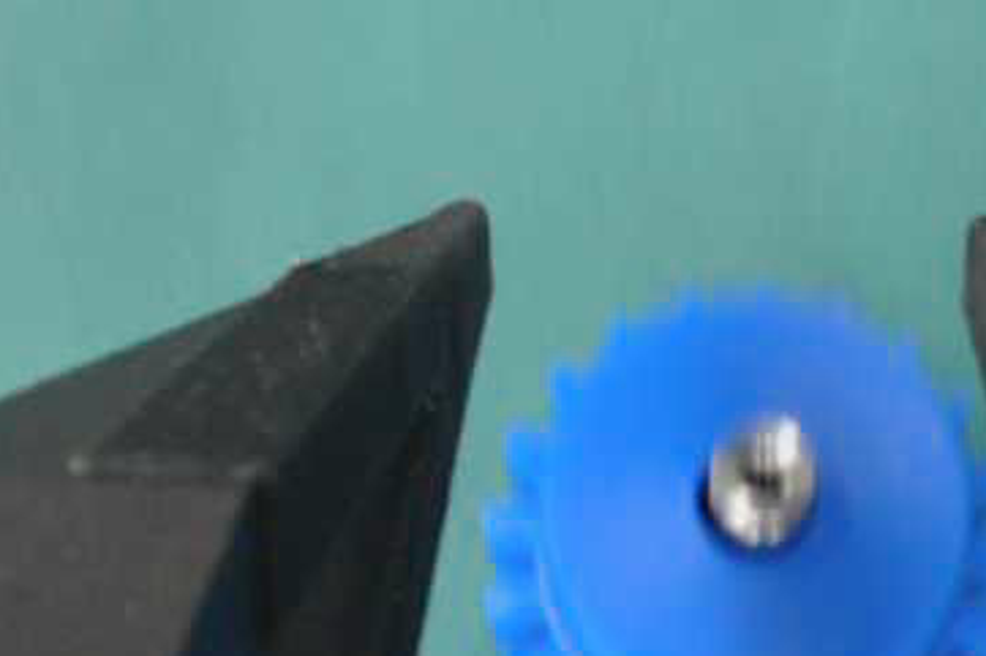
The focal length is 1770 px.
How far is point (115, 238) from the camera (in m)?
0.259
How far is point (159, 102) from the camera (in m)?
0.270
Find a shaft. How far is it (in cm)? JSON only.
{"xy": [764, 477], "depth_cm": 19.6}
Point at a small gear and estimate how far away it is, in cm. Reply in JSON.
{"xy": [750, 556], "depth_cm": 19.5}
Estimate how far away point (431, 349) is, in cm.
13.2
